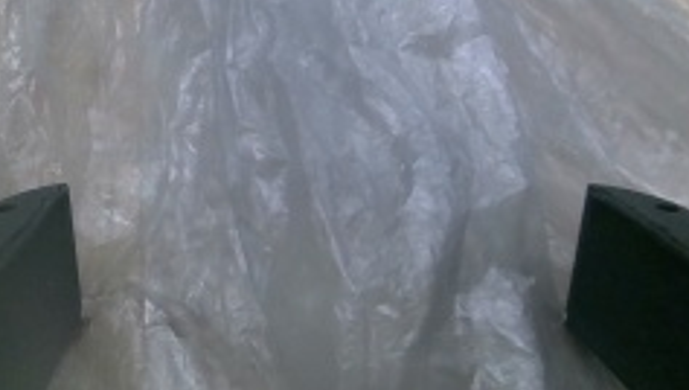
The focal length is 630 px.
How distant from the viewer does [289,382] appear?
88 mm

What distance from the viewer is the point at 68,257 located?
0.284 ft

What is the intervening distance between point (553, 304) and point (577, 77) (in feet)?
0.17

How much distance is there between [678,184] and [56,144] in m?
0.11

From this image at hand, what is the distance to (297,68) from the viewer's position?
11.7 centimetres

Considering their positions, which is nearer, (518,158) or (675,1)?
(518,158)

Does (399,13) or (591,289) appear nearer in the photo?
(591,289)

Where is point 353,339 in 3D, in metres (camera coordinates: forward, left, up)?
(0.091, -0.001, -0.020)

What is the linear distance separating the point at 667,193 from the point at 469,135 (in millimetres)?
36

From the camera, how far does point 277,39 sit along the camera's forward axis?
120mm

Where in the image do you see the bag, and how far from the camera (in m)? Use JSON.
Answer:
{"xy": [292, 126], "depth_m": 0.110}

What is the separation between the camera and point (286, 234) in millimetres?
98

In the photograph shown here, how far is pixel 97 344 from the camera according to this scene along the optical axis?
3.49 inches

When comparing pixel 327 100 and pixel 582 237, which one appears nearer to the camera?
pixel 582 237

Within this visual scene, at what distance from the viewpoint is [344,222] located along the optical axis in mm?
99

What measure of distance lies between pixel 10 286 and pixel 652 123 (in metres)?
0.11

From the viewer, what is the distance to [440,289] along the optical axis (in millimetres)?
96

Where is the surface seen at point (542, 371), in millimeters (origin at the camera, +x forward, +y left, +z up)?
(93, -27, -25)
